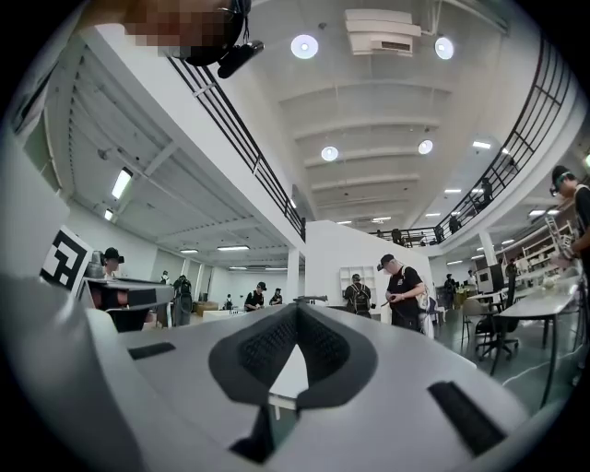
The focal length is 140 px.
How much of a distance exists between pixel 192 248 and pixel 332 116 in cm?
761.5

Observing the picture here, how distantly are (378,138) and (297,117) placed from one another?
3.309m

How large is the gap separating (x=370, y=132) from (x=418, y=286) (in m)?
5.689

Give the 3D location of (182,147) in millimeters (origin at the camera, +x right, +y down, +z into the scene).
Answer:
(-1258, -963, 1101)

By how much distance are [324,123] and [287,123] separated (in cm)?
135.6

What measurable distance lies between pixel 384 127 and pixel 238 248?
6.801 meters

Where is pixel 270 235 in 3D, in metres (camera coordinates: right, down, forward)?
(-0.773, 0.006, 3.927)

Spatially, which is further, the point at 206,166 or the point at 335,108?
the point at 335,108

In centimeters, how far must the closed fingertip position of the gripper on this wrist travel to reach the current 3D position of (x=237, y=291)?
846.1

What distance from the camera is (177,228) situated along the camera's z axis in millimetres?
3555

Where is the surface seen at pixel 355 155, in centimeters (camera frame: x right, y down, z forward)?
(246.2, -341.8, 521.5)

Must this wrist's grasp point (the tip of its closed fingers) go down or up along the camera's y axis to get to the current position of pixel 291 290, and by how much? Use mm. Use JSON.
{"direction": "down", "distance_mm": 1443}

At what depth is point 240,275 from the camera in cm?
759.9

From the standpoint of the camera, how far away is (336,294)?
3.877m

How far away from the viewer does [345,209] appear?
8591 millimetres

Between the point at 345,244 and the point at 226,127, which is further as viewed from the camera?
the point at 345,244

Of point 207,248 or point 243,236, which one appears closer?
point 243,236

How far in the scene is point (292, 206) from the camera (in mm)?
4552

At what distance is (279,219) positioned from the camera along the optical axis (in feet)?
10.051

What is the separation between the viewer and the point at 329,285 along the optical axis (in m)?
4.064

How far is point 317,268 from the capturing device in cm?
442.6

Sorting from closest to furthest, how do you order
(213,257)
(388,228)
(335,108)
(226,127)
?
(226,127)
(335,108)
(213,257)
(388,228)

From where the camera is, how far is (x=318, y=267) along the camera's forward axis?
4420 millimetres

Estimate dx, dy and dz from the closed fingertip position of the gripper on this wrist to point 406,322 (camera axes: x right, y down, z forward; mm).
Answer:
(1274, 963, 1115)

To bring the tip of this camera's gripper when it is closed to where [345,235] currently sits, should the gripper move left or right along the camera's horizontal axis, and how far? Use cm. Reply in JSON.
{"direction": "right", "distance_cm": 162.5}

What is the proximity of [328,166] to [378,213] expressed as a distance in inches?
202.92

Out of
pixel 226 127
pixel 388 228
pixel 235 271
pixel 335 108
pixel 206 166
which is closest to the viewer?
pixel 206 166
